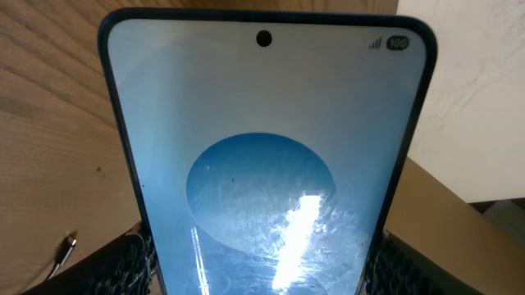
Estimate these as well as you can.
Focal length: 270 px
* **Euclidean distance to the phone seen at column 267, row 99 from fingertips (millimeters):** 55
